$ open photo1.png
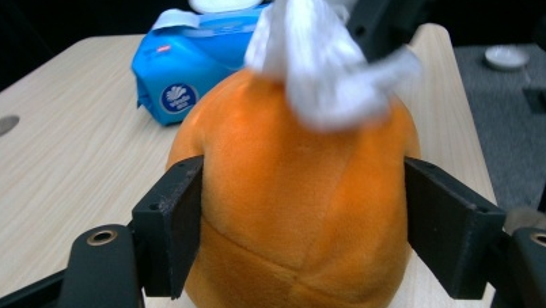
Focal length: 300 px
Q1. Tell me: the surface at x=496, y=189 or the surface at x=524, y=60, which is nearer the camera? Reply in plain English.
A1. The surface at x=496, y=189 is closer.

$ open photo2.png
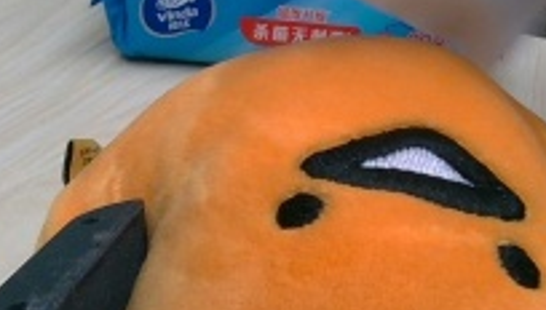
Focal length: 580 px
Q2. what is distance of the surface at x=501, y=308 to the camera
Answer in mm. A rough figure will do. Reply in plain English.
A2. It's roughly 68 mm from the lens.

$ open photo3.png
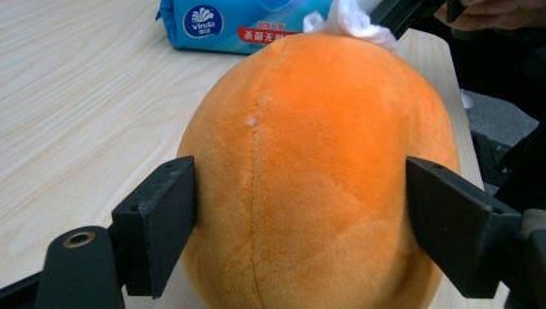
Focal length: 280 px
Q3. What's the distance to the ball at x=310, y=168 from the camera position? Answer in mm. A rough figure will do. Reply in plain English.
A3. It's 79 mm away.

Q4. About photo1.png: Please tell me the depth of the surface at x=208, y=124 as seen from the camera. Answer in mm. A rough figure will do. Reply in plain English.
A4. 88 mm or so.

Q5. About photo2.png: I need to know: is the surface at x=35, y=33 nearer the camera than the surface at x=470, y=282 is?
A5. No.

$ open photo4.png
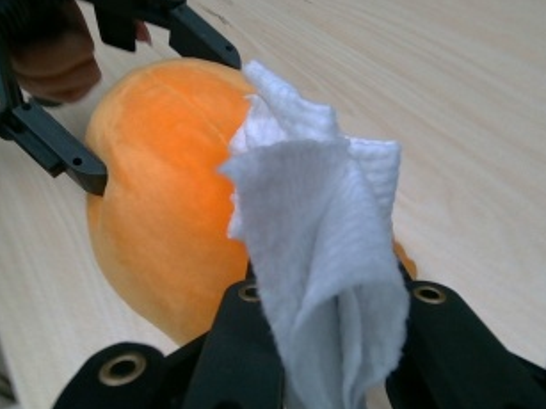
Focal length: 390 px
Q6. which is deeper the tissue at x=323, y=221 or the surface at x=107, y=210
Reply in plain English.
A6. The surface at x=107, y=210 is deeper.

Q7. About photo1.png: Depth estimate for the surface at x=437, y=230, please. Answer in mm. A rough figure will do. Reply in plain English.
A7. Somewhere near 75 mm.

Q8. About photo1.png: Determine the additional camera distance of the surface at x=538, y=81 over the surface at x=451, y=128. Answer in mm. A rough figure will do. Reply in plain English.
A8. Depth difference is 960 mm.

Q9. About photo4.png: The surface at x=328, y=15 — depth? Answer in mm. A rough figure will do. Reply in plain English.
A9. Its depth is about 368 mm.

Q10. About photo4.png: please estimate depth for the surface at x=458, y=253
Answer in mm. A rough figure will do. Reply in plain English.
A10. Somewhere near 208 mm.

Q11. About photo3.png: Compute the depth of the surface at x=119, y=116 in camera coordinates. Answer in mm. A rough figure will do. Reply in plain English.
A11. Roughly 206 mm.

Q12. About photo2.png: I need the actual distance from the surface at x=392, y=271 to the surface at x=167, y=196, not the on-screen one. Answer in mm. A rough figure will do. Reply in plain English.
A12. Best guess: 39 mm.

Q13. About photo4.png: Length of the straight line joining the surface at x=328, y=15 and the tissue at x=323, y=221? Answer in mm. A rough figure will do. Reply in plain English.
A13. 353 mm

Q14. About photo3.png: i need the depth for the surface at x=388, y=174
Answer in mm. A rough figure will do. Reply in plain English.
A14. That's 82 mm.

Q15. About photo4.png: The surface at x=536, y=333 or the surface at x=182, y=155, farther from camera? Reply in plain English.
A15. Looks like the surface at x=536, y=333.

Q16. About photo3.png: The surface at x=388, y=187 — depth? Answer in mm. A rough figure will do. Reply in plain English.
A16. 82 mm.

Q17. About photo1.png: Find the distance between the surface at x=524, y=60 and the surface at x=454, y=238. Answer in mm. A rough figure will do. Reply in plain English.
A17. Just about 1634 mm.

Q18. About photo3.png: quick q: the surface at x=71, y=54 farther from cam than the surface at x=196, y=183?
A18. Yes.

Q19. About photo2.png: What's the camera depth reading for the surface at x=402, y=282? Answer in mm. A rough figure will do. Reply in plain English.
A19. Roughly 70 mm.

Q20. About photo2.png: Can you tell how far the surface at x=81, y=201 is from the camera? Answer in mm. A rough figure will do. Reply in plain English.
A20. It's roughly 106 mm from the lens.

